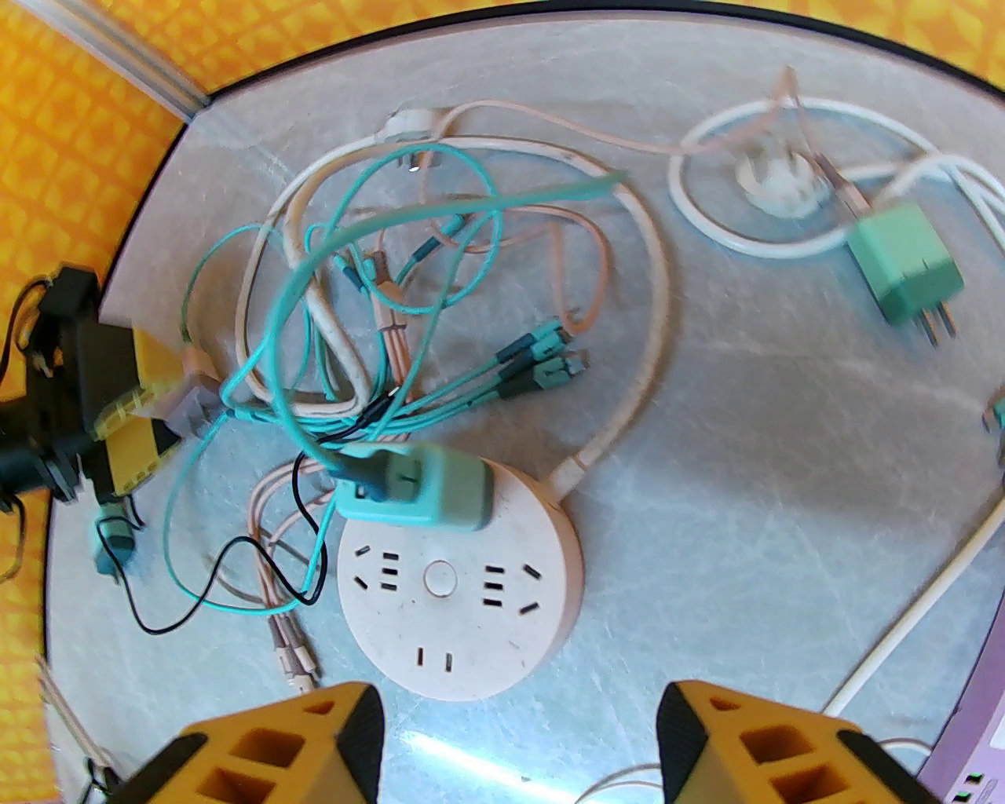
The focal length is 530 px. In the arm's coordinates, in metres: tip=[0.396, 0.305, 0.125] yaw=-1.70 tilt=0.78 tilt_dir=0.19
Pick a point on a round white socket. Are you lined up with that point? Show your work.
Round white socket: at (459, 605)
Going straight down, the gripper lands at: (599, 623)
Offset right in the image ≈ -0.049 m
Offset up in the image ≈ 0.010 m
Image right, in the arm's axes = (cos(yaw), sin(yaw)) = (cos(-1.70), sin(-1.70)) = (-0.129, -0.992)
Image up, in the arm's axes = (-sin(yaw), cos(yaw)) = (0.992, -0.129)
Move = offset right × image right + offset up × image up = -0.049 × (-0.129, -0.992) + 0.010 × (0.992, -0.129) = (0.016, 0.047) m
Target = tip + move = (0.396, 0.305) + (0.016, 0.047) = (0.412, 0.352) m
Length of the move = √(0.016² + 0.047²) = 0.050 m
Lined up (within 0.02 m)? 0.050 ≥ 0.02, so no
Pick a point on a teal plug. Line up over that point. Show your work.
Teal plug: at (415, 487)
Going straight down, the gripper lands at: (599, 623)
Offset right in the image ≈ -0.046 m
Offset up in the image ≈ 0.050 m
Image right, in the arm's axes = (cos(yaw), sin(yaw)) = (cos(-1.70), sin(-1.70)) = (-0.129, -0.992)
Image up, in the arm's axes = (-sin(yaw), cos(yaw)) = (0.992, -0.129)
Move = offset right × image right + offset up × image up = -0.046 × (-0.129, -0.992) + 0.050 × (0.992, -0.129) = (0.056, 0.039) m
Target = tip + move = (0.396, 0.305) + (0.056, 0.039) = (0.452, 0.344) m
Length of the move = √(0.056² + 0.039²) = 0.068 m
Lined up before the move (within 0.02 m)? 0.068 ≥ 0.02, so no
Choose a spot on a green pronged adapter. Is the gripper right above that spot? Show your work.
Green pronged adapter: at (907, 263)
Going straight down, the gripper lands at: (599, 623)
Offset right in the image ≈ 0.145 m
Offset up in the image ≈ 0.129 m
Image right, in the arm's axes = (cos(yaw), sin(yaw)) = (cos(-1.70), sin(-1.70)) = (-0.129, -0.992)
Image up, in the arm's axes = (-sin(yaw), cos(yaw)) = (0.992, -0.129)
Move = offset right × image right + offset up × image up = 0.145 × (-0.129, -0.992) + 0.129 × (0.992, -0.129) = (0.109, -0.160) m
Target = tip + move = (0.396, 0.305) + (0.109, -0.160) = (0.505, 0.145) m
Length of the move = √(0.109² + (-0.160)²) = 0.194 m
Lined up (within 0.02 m)? 0.194 ≥ 0.02, so no
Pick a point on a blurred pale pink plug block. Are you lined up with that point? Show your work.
Blurred pale pink plug block: at (192, 393)
Going straight down, the gripper lands at: (599, 623)
Offset right in the image ≈ -0.238 m
Offset up in the image ≈ 0.121 m
Image right, in the arm's axes = (cos(yaw), sin(yaw)) = (cos(-1.70), sin(-1.70)) = (-0.129, -0.992)
Image up, in the arm's axes = (-sin(yaw), cos(yaw)) = (0.992, -0.129)
Move = offset right × image right + offset up × image up = -0.238 × (-0.129, -0.992) + 0.121 × (0.992, -0.129) = (0.151, 0.220) m
Target = tip + move = (0.396, 0.305) + (0.151, 0.220) = (0.547, 0.525) m
Length of the move = √(0.151² + 0.220²) = 0.267 m
Lined up (within 0.02 m)? 0.267 ≥ 0.02, so no
